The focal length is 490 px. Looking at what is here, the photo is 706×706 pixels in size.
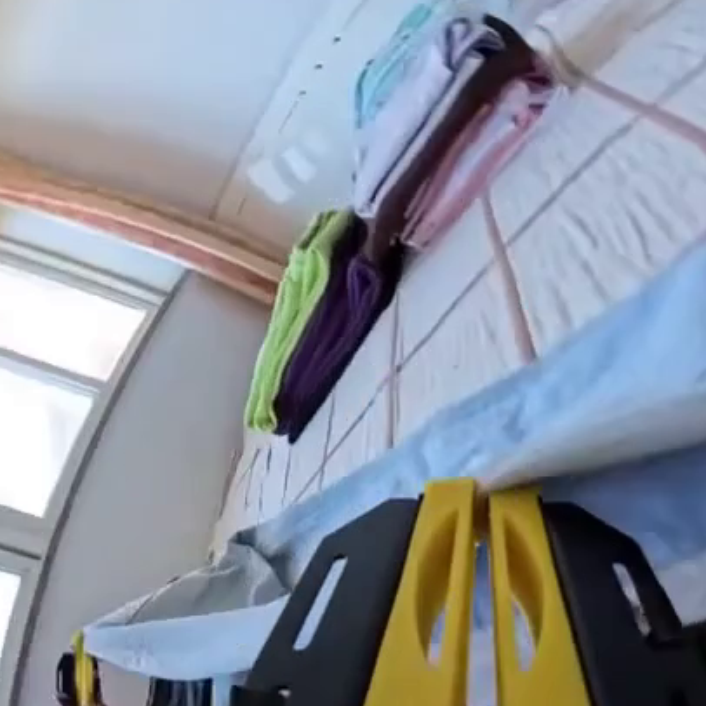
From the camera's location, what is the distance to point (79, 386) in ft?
6.661

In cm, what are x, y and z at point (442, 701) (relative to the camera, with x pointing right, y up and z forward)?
(1.1, -5.0, 5.8)

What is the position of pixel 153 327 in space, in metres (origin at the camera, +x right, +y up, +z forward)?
(-0.876, 0.156, 2.200)

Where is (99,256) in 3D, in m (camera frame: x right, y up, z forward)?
(-1.294, 0.572, 2.498)

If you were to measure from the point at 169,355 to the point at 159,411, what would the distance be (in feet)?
0.956

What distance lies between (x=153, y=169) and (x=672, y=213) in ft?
8.632

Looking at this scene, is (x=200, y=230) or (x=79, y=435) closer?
(x=79, y=435)

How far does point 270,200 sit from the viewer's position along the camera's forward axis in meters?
2.550

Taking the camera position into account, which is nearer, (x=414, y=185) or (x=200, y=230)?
(x=414, y=185)

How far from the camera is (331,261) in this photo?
2.510 feet

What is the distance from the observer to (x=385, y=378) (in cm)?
59.3

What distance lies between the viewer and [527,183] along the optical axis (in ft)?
1.634

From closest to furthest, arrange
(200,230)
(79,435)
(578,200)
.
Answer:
(578,200)
(79,435)
(200,230)

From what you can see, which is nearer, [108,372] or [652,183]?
[652,183]

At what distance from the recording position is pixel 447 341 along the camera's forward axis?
473mm

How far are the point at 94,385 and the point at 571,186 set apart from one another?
210.9 centimetres

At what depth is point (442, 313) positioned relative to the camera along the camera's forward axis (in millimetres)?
521

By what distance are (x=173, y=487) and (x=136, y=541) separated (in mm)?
241

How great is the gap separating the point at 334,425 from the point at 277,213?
2069 mm

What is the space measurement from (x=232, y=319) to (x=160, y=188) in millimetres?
825

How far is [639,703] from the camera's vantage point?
0.048 m

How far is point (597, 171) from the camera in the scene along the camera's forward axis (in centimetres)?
37.8

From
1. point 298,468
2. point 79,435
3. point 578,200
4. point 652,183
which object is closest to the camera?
point 652,183
